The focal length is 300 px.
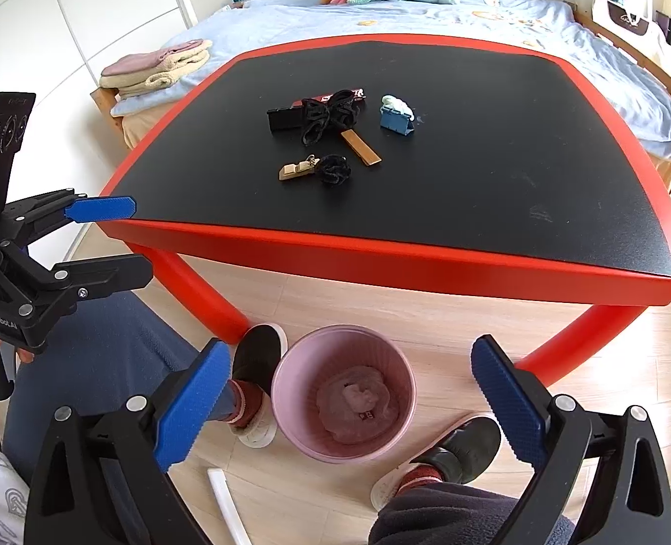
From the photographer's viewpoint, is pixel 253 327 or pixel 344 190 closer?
pixel 344 190

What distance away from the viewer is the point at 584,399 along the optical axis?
1.482 feet

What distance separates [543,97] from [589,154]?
12.1 centimetres

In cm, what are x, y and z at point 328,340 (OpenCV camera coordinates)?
(-1.2, 10.9, 47.6)

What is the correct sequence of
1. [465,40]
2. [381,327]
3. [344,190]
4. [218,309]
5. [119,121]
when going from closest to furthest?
[344,190] < [465,40] < [218,309] < [381,327] < [119,121]

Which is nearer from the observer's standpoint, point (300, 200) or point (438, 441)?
point (300, 200)

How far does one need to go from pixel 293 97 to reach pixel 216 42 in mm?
825

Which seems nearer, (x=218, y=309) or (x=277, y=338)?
(x=218, y=309)

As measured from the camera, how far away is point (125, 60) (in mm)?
652

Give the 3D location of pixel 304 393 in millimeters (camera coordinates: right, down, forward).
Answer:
(-57, 220, 518)

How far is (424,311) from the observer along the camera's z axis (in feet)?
2.136

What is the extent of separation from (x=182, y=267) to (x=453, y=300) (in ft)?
1.868

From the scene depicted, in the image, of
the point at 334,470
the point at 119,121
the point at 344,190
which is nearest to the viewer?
the point at 344,190

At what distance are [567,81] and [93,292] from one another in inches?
22.91

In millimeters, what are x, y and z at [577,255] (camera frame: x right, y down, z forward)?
(168, -10, 162)

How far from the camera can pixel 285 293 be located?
74.1 centimetres

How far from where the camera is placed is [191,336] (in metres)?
0.730

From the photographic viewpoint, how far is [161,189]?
0.290 m

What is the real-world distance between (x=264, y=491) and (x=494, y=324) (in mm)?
617

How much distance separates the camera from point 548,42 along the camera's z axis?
55.5cm

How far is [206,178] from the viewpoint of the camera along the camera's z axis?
0.912 ft

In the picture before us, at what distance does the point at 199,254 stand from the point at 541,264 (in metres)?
0.286

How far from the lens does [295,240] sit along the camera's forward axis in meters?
0.214
